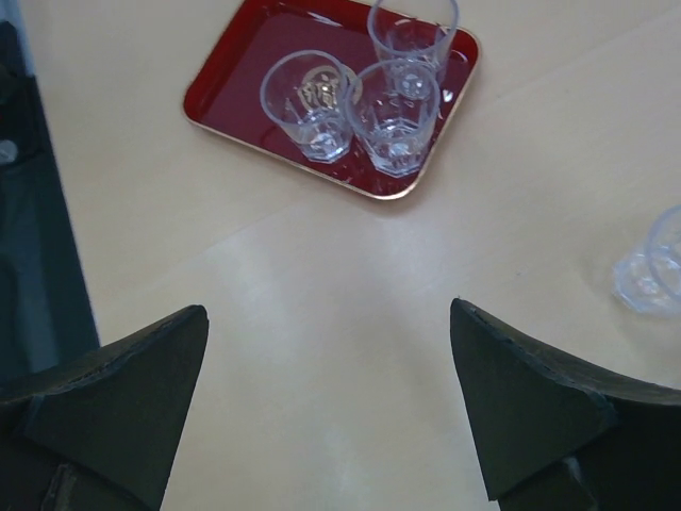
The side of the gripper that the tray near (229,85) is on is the left.
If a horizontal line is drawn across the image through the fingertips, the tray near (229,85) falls above it.
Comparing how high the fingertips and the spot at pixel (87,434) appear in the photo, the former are higher.
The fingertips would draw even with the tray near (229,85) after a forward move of 30 cm.
